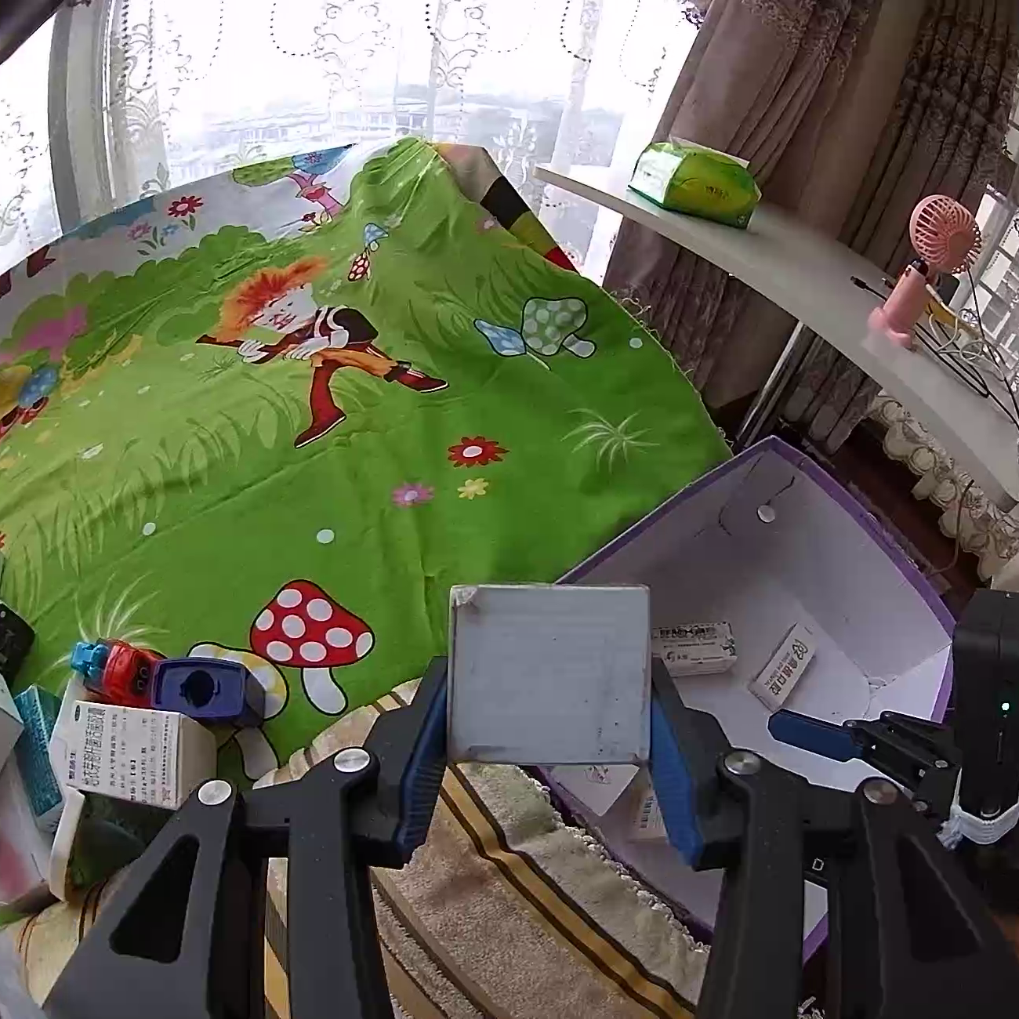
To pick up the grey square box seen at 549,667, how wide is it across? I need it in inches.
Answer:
1.7 inches
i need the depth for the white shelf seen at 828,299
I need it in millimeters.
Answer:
393 millimeters
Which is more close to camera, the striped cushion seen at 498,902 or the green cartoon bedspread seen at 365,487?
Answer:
the striped cushion
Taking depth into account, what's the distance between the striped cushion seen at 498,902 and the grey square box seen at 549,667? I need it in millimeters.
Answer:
84 millimeters
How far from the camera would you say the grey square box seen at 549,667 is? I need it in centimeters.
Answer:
9.9 centimeters
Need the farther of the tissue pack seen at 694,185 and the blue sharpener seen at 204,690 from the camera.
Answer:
the tissue pack
